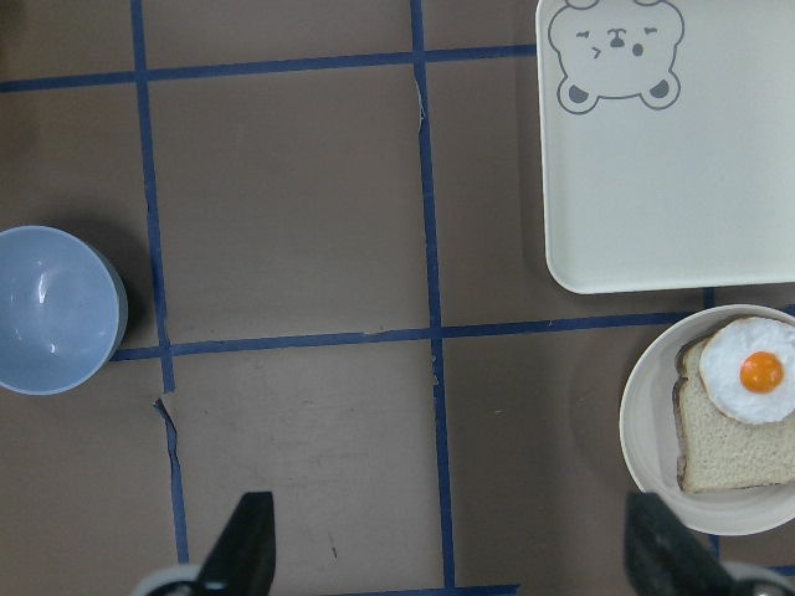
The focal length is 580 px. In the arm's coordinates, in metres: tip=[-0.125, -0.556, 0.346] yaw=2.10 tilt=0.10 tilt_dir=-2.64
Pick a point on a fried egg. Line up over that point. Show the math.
Fried egg: pixel (747, 366)
Where the gripper would land: (417, 358)
Error right in the image: about 0.272 m
Error up in the image: about -0.008 m
Image right, in the arm's axes = (cos(yaw), sin(yaw)) = (cos(2.10), sin(2.10)) = (-0.505, 0.863)
Image up, in the arm's axes = (-sin(yaw), cos(yaw)) = (-0.863, -0.505)
Move = error right * image right + error up * image up = 0.272 * (-0.505, 0.863) + (-0.008) * (-0.863, -0.505) = (-0.130, 0.239) m
New position = tip + move = (-0.125, -0.556) + (-0.130, 0.239) = (-0.255, -0.317) m
Distance to move = sqrt((-0.130)^2 + 0.239^2) = 0.272 m
Lined up to begin with (within 0.02 m)? 0.272 >= 0.02, so no
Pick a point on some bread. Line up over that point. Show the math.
Bread: pixel (724, 452)
Where the gripper would land: (417, 358)
Error right in the image: about 0.259 m
Error up in the image: about -0.083 m
Image right, in the arm's axes = (cos(yaw), sin(yaw)) = (cos(2.10), sin(2.10)) = (-0.505, 0.863)
Image up, in the arm's axes = (-sin(yaw), cos(yaw)) = (-0.863, -0.505)
Move = error right * image right + error up * image up = 0.259 * (-0.505, 0.863) + (-0.083) * (-0.863, -0.505) = (-0.059, 0.265) m
New position = tip + move = (-0.125, -0.556) + (-0.059, 0.265) = (-0.184, -0.291) m
Distance to move = sqrt((-0.059)^2 + 0.265^2) = 0.271 m
Lined up to begin with (within 0.02 m)? 0.271 >= 0.02, so no
